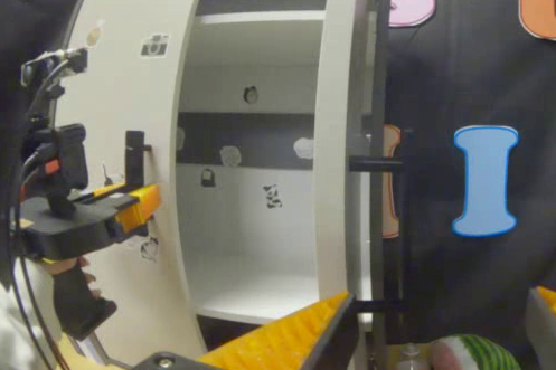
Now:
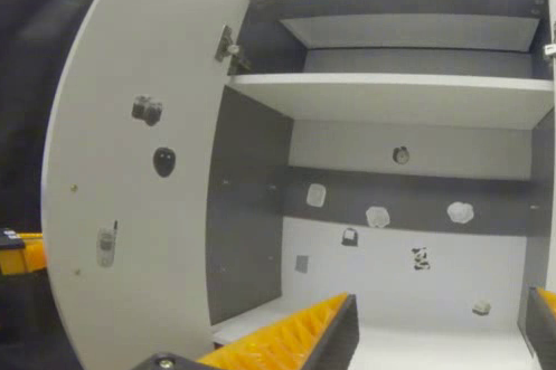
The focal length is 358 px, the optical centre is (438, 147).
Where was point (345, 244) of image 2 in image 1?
[204, 184]
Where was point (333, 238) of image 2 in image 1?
[194, 179]
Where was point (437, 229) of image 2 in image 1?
[285, 166]
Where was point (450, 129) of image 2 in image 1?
[293, 70]
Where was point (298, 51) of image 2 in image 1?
hidden
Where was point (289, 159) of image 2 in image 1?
hidden
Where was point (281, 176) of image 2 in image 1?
hidden
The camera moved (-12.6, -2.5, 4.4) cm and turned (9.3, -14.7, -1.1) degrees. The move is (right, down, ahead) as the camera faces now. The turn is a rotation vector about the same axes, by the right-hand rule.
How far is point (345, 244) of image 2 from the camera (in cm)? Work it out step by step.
Match in image 1: (204, 184)
Lens distortion: too large to triangulate
Estimated depth ≈ 64.9 cm
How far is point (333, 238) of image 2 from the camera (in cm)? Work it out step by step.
Match in image 1: (194, 179)
Lens distortion: too large to triangulate
Estimated depth ≈ 65.2 cm
